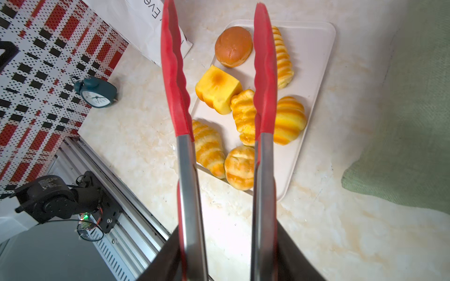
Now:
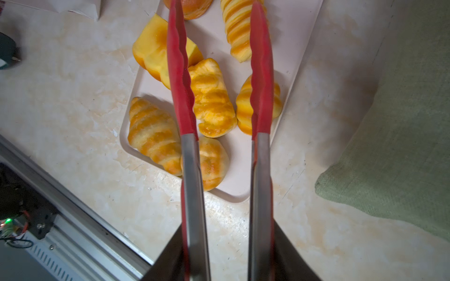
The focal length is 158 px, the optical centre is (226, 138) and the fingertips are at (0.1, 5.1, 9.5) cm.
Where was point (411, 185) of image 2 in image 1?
[422, 165]
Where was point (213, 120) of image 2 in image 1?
[251, 131]
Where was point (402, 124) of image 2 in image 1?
[403, 118]
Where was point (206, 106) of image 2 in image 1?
[246, 121]
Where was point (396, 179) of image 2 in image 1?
[408, 161]
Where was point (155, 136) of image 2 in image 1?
[206, 145]
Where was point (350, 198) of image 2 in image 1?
[374, 188]
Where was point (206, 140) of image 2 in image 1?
[245, 147]
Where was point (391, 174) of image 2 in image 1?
[403, 158]
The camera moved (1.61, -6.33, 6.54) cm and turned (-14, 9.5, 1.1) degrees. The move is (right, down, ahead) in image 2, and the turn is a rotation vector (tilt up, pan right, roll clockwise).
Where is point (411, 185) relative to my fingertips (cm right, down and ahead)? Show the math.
In image 1: (422, 165)
Lens distortion: small
With the camera's turn undone = (422, 165) rotated by (14, -9.5, -1.1) degrees = (365, 122)
Parallax in y = 122 − 185 = -63 px
Pixels from centre = 122 − 138 = -16 px
Depth = (focal length × move down − pixels from centre × move ahead) / parallax = (158 × (-6.33) − (-16) × 6.54) / (-63) = (-1000.14 − (-104.64)) / (-63) = -895.5 / (-63) = 14.2 cm
Right of the camera ≈ 16.8 cm
Down from the camera ≈ 4.0 cm
Offset = (right, down, depth) − fingertips = (16.8, 4.0, 14.2) − (0.1, 5.1, 9.5) = (16.7, -1.1, 4.7) cm
Would the fingertips close on that exact spot? no
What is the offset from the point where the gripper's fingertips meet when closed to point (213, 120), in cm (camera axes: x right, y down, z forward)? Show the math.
In image 1: (251, 131)
Lens distortion: small
With the camera's turn undone = (251, 131) rotated by (14, -9.5, -1.1) degrees = (224, 91)
Parallax in y = 91 − 120 = -29 px
Pixels from centre = 91 − 138 = -47 px
Depth = (focal length × move down − pixels from centre × move ahead) / parallax = (158 × (-6.33) − (-47) × 6.54) / (-29) = (-1000.14 − (-307.38)) / (-29) = -692.76 / (-29) = 23.9 cm
Right of the camera ≈ -2.0 cm
Down from the camera ≈ -2.5 cm
Offset = (right, down, depth) − fingertips = (-2.0, -2.5, 23.9) − (0.1, 5.1, 9.5) = (-2.1, -7.6, 14.4) cm
Would the fingertips close on that exact spot? no
